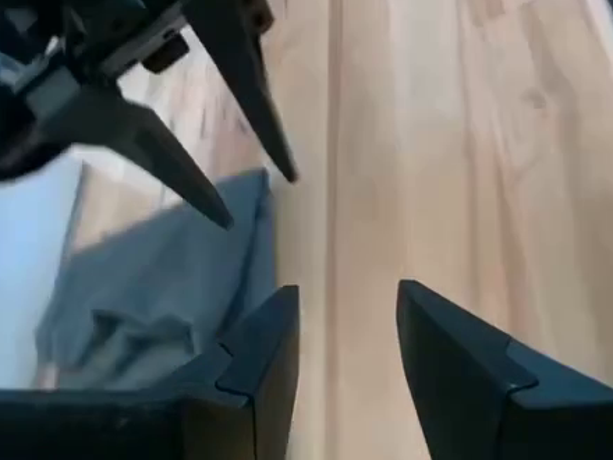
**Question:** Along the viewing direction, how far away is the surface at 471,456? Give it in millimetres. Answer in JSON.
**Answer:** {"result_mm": 69}

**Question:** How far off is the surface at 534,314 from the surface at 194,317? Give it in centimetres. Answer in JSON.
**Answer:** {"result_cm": 15.1}

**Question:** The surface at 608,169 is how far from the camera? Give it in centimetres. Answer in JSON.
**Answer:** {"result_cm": 16.2}

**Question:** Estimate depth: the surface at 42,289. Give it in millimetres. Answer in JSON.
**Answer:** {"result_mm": 390}

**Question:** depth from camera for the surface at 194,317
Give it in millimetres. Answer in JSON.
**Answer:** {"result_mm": 222}

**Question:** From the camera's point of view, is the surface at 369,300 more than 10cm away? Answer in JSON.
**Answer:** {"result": true}

